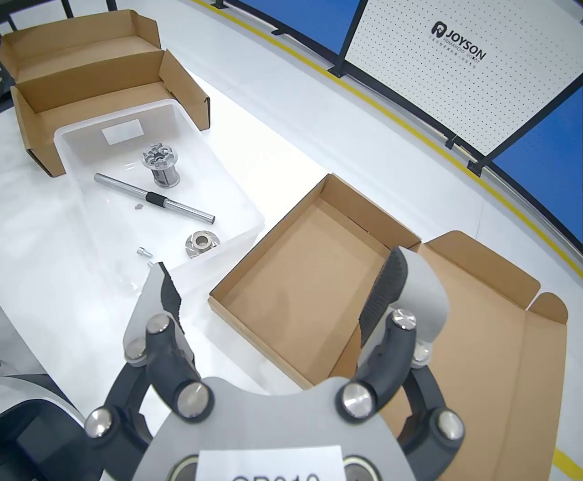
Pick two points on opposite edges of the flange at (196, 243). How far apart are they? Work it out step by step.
Real span ≈ 4.9 cm
Opposite edges: (185, 249), (214, 234)
Span in pixels = √((214 - 185)² + (249 - 234)²) = 33 px
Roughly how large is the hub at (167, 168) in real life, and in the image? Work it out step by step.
Real span ≈ 7.2 cm
Opposite edges: (152, 146), (177, 184)
Span in pixels = √((177 - 152)² + (184 - 146)²) = 45 px
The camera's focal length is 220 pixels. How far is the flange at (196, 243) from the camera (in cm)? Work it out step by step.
Distance = focal length × real span / span in pixels = 220 × 4.9 / 33 = 32.7 cm
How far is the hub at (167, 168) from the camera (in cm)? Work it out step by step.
Distance = focal length × real span / span in pixels = 220 × 7.2 / 45 = 35.2 cm
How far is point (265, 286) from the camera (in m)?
0.351
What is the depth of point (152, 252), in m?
0.336
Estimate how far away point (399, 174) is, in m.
1.306
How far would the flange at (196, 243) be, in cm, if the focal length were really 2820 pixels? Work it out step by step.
Distance = focal length × real span / span in pixels = 2820 × 4.9 / 33 = 418.7 cm
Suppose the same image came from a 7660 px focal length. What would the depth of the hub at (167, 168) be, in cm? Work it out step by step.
Distance = focal length × real span / span in pixels = 7660 × 7.2 / 45 = 1225.6 cm
